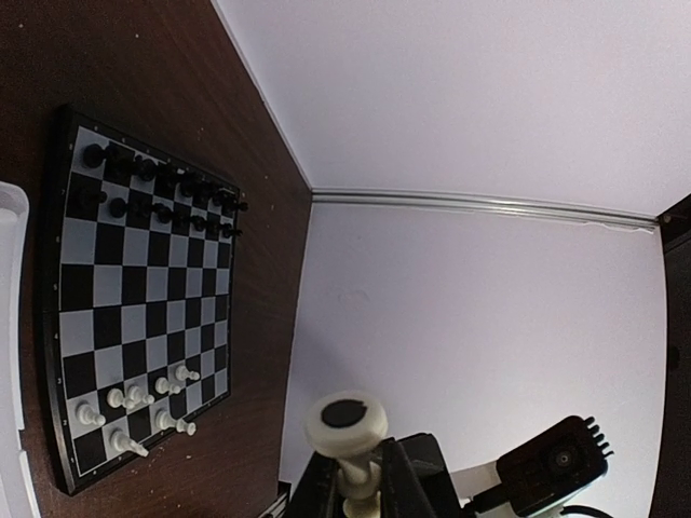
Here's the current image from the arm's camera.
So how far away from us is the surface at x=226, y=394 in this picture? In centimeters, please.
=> Around 43.8 centimeters.
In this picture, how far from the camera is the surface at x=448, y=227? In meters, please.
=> Its depth is about 0.867 meters.
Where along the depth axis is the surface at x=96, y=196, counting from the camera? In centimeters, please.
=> 20.9 centimeters from the camera.
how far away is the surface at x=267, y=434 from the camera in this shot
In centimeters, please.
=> Roughly 62.2 centimeters.
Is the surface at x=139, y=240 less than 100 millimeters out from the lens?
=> Nope.
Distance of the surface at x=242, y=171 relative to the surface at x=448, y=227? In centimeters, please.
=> It's about 54.5 centimeters.
